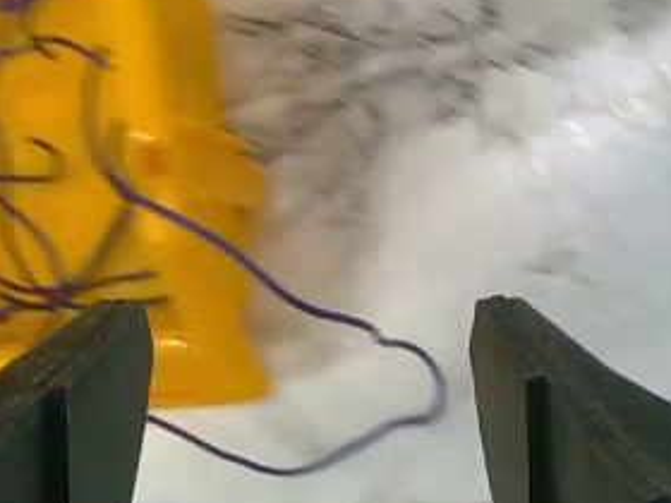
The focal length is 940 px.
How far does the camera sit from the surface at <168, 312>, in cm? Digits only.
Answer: 22.8
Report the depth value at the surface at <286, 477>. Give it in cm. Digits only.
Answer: 26.5
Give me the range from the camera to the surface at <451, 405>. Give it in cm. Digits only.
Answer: 25.5
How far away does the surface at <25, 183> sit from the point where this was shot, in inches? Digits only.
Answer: 10.8
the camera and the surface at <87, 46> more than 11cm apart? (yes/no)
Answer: yes
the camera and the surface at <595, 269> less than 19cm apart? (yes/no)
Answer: no
